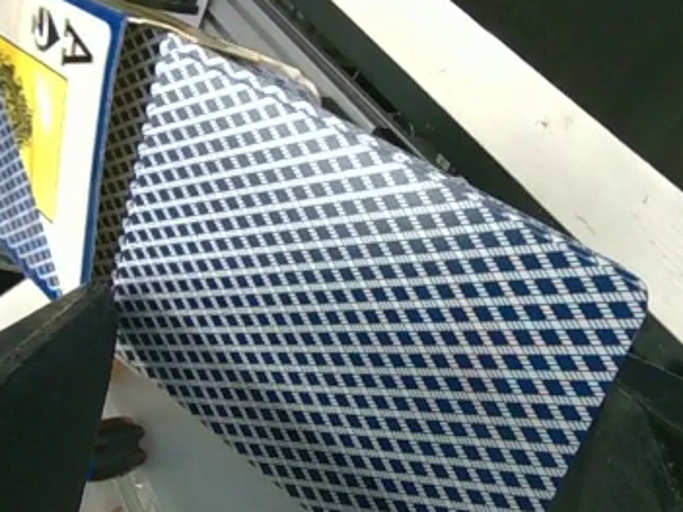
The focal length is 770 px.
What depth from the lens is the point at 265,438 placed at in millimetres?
128

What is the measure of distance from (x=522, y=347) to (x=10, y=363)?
66 millimetres

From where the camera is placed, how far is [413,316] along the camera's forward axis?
108 mm

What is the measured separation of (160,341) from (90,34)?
0.059 meters

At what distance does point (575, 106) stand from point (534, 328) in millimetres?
347

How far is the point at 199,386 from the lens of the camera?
0.445ft

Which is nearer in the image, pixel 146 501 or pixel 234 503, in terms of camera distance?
pixel 234 503

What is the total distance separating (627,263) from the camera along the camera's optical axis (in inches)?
15.74

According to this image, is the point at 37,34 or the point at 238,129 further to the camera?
the point at 37,34

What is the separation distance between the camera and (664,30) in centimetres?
37.5

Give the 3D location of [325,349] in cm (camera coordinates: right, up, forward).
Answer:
(-0.2, -1.4, 11.8)

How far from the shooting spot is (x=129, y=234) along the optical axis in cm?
14.4

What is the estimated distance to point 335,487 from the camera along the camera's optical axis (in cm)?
12.1

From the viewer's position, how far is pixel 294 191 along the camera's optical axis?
0.117 m

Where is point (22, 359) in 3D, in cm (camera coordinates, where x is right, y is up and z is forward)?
(-4.2, -1.4, 10.1)

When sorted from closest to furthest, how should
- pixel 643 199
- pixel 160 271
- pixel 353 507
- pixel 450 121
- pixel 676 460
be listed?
pixel 676 460, pixel 353 507, pixel 160 271, pixel 643 199, pixel 450 121

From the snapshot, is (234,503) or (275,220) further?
(234,503)

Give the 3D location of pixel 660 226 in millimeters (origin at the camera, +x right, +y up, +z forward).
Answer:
(158, 15, 384)

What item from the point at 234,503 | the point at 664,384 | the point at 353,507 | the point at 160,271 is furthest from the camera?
the point at 234,503

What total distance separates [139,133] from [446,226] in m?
0.064

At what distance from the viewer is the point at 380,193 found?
0.108 m

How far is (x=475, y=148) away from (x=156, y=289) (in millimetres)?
356
